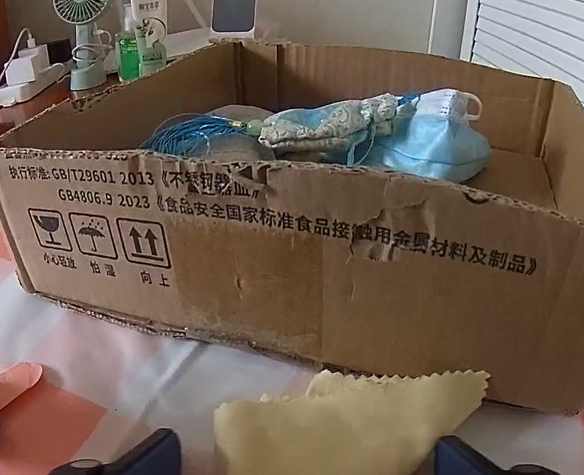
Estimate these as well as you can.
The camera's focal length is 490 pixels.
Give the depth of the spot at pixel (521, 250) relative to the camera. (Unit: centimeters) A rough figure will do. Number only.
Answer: 13
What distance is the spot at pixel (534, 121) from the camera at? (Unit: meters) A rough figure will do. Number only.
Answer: 0.33
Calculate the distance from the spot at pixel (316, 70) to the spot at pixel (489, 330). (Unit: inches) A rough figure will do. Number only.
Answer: 11
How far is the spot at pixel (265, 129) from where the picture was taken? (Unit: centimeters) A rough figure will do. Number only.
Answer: 26
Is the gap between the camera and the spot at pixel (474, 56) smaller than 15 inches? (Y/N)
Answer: N.
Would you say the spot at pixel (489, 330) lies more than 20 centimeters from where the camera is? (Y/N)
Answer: N.
